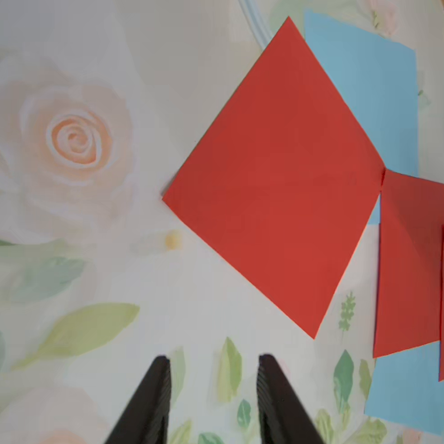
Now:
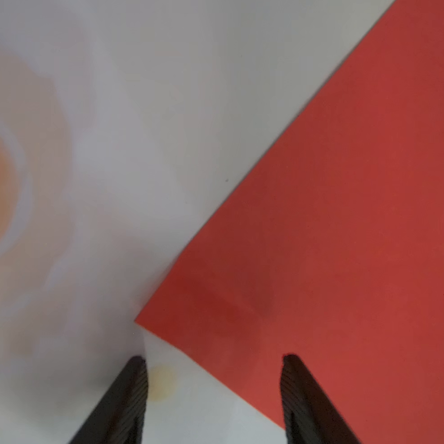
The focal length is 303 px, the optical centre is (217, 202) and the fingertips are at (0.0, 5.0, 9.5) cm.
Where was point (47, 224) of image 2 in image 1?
[123, 158]
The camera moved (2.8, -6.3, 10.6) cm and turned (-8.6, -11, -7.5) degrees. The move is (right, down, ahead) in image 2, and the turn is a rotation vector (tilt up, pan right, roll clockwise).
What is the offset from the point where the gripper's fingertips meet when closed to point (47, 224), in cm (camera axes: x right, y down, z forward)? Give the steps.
In image 1: (123, 158)
Lens distortion: small
With the camera's turn undone = (123, 158) rotated by (8.6, 11, 7.5) degrees = (191, 105)
Parallax in x = 191 − 47 = 144 px
Pixels from centre = 191 − 217 = -26 px
Depth = (focal length × move right − pixels from centre × move ahead) / parallax = (303 × 2.8 − (-26) × 10.6) / 144 = (848.4 − (-275.6)) / 144 = 1124 / 144 = 7.8 cm
Right of the camera = (x − centre x) × depth / focal length = (47 − 217) × 7.8 / 303 = -4.4 cm
Down from the camera = (y − centre y) × depth / focal length = (224 − 202) × 7.8 / 303 = 0.6 cm
Offset = (right, down, depth) − fingertips = (-4.4, 0.6, 7.8) − (0.0, 5.0, 9.5) = (-4.4, -4.4, -1.7) cm
Would closing now pinch that exact spot? no
